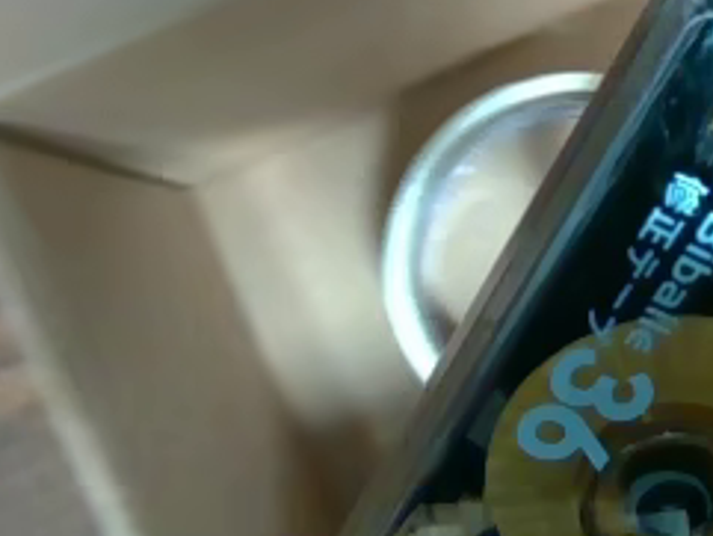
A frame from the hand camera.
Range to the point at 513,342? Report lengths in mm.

About 70 millimeters from the camera.

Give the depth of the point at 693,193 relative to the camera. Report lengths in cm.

Roughly 6.3 centimeters.

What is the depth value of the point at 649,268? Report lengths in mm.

Close to 65 millimeters.

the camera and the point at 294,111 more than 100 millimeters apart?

yep

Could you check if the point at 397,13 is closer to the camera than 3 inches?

nope

